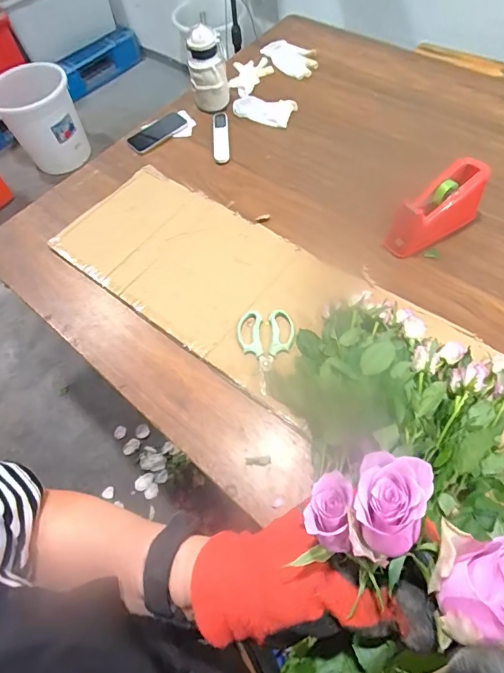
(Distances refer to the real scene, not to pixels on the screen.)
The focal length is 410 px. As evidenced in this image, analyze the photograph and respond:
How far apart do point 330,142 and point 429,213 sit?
1.446ft

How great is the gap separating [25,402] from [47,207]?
904 millimetres

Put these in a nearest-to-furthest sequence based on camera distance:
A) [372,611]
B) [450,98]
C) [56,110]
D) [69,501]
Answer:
1. [372,611]
2. [69,501]
3. [450,98]
4. [56,110]

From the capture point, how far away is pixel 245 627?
21.8cm

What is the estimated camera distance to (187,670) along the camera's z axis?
1.047ft

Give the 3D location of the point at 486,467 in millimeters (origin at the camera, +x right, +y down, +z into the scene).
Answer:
(326, 182, 564)

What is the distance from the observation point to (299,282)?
777mm

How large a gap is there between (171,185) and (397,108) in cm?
72.7

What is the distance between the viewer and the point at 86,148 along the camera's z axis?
2.24 meters

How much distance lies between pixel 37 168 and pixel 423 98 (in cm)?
197.5

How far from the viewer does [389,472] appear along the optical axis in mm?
186

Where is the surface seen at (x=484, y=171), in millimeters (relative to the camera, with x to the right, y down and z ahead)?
(461, -326, 806)

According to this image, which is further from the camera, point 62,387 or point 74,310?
point 62,387

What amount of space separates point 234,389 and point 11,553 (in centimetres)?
42.9

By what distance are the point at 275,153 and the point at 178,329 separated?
572 millimetres

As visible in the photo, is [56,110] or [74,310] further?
[56,110]

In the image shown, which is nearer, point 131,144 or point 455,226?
point 455,226

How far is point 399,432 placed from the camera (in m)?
0.55

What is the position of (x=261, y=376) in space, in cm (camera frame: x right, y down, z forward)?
(1.5, 6.7, 68.4)

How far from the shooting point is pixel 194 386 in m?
0.70

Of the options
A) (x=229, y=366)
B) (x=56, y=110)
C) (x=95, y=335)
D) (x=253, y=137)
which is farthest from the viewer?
(x=56, y=110)

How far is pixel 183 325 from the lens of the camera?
75.8 cm

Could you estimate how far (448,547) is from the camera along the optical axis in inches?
6.97
